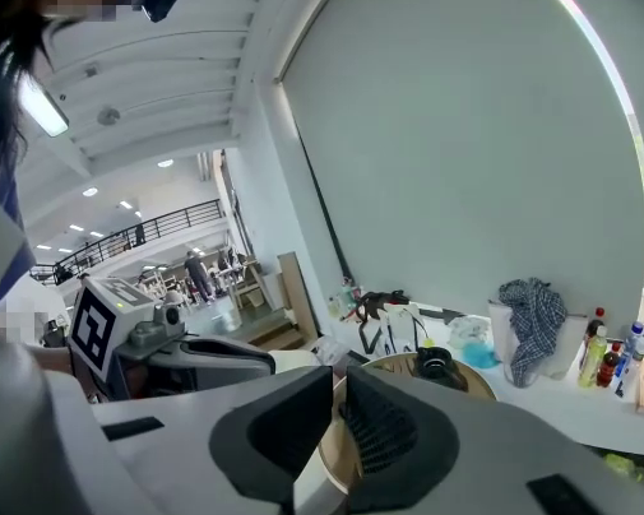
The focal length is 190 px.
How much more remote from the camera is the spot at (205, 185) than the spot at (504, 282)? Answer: 541 centimetres.
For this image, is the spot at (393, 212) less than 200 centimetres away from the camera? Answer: Yep.
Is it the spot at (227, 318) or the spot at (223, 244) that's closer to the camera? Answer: The spot at (227, 318).
